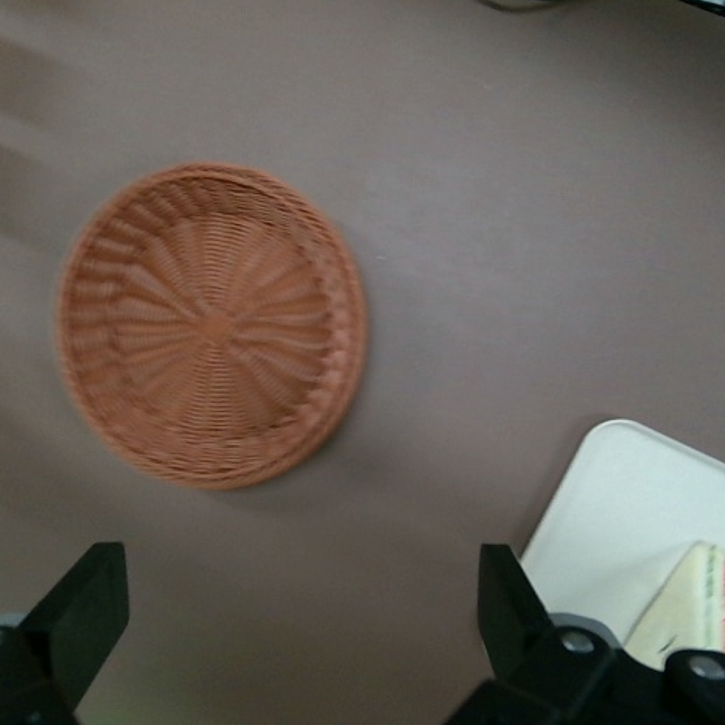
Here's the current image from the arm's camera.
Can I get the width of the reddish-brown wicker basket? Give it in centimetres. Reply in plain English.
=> Around 29.2 cm, I'd say.
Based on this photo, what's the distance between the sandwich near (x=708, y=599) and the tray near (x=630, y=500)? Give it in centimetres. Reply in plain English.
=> I'd say 11.0 cm.
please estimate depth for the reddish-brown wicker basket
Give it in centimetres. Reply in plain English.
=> Roughly 58.6 cm.
